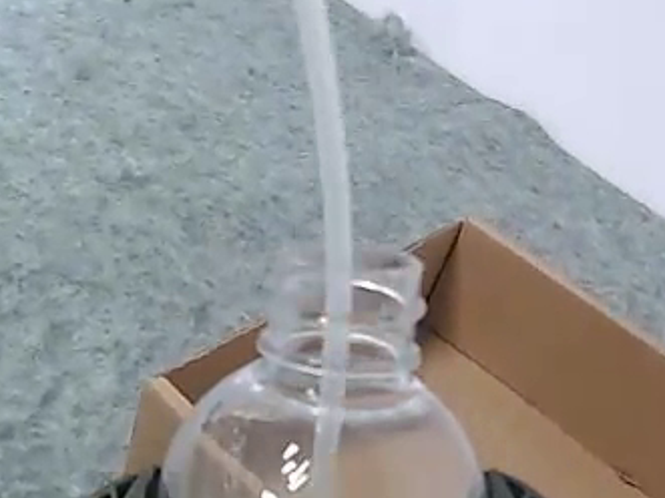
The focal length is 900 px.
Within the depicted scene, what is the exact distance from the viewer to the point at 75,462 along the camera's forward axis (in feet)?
0.825

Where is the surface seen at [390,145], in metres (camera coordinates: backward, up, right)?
(-0.430, 0.048, 0.027)

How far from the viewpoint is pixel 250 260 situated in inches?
13.38

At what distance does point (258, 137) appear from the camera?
15.95 inches

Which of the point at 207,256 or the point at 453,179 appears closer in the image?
the point at 207,256

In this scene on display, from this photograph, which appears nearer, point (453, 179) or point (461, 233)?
point (461, 233)

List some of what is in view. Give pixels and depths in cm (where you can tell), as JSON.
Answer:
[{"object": "open box", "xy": [619, 434], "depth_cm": 30.0}, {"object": "clear bottle", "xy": [318, 494]}]

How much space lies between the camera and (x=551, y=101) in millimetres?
485

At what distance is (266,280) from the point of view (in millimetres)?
334

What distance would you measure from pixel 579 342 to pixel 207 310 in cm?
12.6

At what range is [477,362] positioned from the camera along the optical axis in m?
0.326

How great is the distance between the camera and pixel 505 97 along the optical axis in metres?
0.503

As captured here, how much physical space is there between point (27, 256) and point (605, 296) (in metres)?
0.231

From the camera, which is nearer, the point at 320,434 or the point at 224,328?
the point at 320,434

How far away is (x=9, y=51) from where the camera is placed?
0.403 m

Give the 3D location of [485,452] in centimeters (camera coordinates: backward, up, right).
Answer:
(-29.4, -6.7, 5.0)

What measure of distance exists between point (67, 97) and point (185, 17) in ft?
0.345

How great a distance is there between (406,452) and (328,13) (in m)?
0.438
